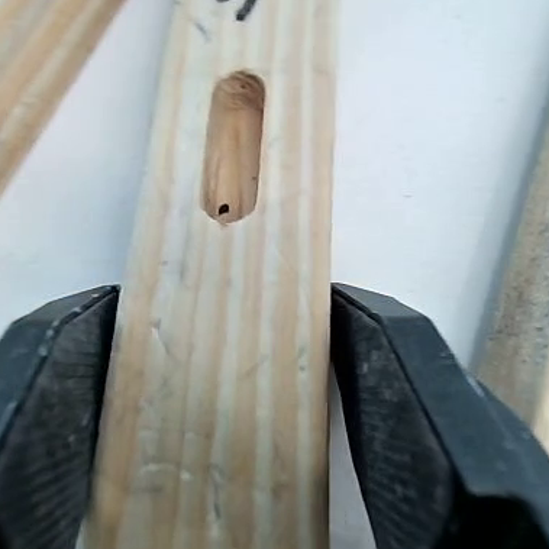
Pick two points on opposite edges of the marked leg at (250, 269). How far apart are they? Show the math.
True span: about 4.0 cm
Edge pixels: (128, 267), (330, 271)
Span in the image = sqrt((330 - 128)^2 + (271 - 267)^2) = 202 px
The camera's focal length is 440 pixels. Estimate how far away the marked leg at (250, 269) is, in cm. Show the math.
Distance from the camera = focal length * true span / span in the image = 440 * 4.0 / 202 = 8.7 cm
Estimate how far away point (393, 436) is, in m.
0.065
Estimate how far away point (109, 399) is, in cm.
8.2
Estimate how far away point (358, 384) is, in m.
0.079
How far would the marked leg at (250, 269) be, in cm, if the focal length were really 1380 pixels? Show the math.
Distance from the camera = focal length * true span / span in the image = 1380 * 4.0 / 202 = 27.3 cm
